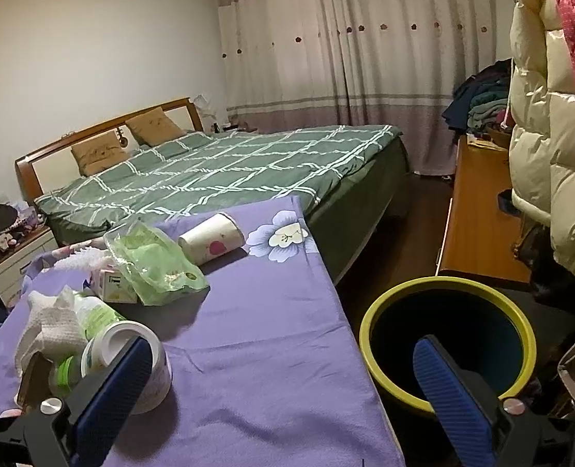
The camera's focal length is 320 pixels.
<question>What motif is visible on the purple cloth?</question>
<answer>A pale flower</answer>
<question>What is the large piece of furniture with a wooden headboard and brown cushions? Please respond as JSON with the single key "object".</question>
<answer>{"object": "bed"}</answer>
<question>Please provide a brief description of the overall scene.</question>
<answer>The photo shows a bedroom in which a cloth-covered surface holding white rolls and assorted clutter stands in front of a bed. A round, dark container with a yellow rim is on the right, and long curtains hang in the background. The dark ends of a gripper are visible at the lower edge of the view.</answer>
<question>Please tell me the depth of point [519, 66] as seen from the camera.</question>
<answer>approximately 0.309 m</answer>
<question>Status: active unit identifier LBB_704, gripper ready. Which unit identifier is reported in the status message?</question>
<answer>The reported unit identifier is LBB_704.</answer>
